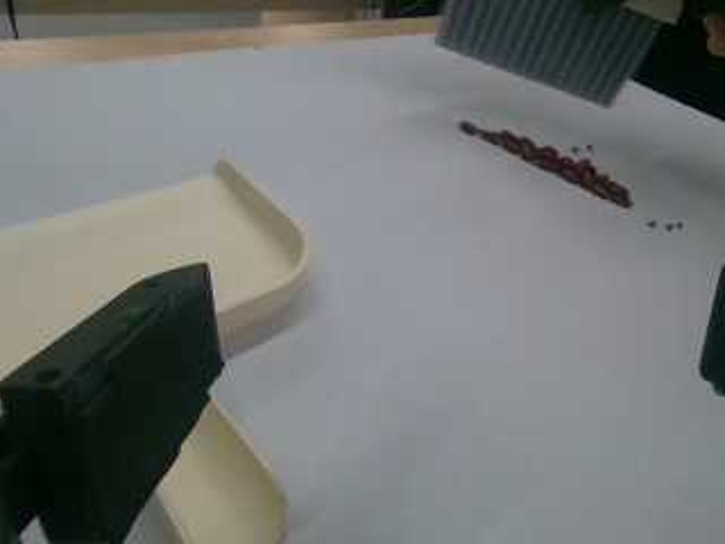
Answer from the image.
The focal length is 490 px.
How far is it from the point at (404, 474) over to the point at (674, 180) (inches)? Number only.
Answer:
13.6
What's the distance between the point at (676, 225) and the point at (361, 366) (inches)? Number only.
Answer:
10.2
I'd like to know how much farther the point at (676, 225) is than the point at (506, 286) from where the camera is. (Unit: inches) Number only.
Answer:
3.0
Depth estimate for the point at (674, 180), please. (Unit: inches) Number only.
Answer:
14.7
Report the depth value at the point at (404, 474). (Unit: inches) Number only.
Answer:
6.5
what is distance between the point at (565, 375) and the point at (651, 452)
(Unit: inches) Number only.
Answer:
1.7
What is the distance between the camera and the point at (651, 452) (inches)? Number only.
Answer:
7.2
